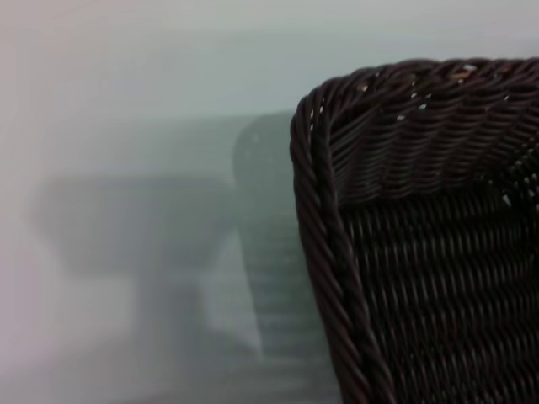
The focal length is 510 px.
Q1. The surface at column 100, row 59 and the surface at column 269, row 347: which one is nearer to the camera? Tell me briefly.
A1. The surface at column 269, row 347 sits closer.

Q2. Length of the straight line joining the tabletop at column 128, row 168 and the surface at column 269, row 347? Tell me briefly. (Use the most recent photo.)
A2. They're about 13.5 centimetres apart.

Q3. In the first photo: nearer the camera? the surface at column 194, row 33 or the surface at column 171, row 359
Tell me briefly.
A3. It's the surface at column 171, row 359.

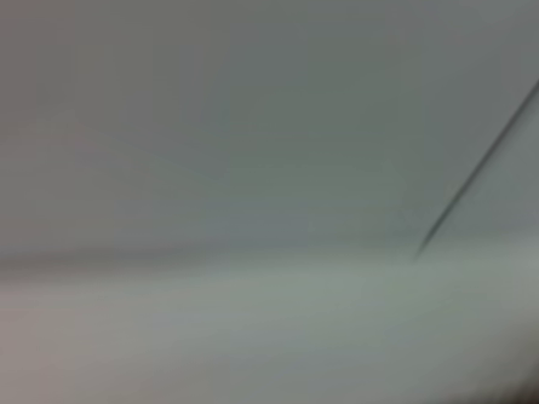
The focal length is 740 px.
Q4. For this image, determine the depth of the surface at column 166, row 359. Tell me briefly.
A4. About 45.7 centimetres.

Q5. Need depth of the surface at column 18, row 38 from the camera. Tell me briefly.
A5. 30.1 centimetres.

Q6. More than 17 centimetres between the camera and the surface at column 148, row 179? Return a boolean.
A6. True

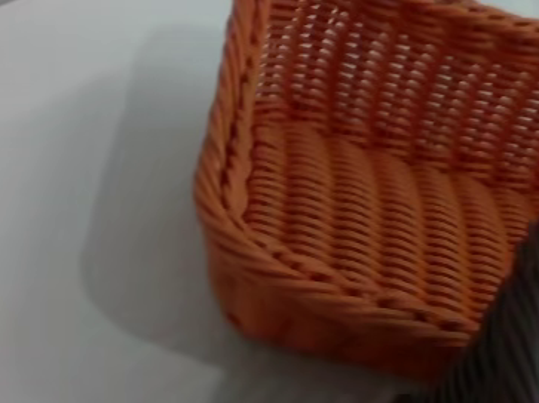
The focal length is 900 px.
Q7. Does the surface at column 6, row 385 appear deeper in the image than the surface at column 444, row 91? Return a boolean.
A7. False

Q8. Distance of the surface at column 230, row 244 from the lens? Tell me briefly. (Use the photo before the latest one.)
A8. I'd estimate 44.7 centimetres.

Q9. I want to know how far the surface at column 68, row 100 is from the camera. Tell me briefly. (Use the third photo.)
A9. The depth is 46.2 centimetres.

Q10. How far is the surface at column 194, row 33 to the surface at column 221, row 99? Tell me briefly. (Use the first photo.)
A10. Looks like 5.6 centimetres.

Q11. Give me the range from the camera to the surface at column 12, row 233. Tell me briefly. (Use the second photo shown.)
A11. Close to 38.7 centimetres.

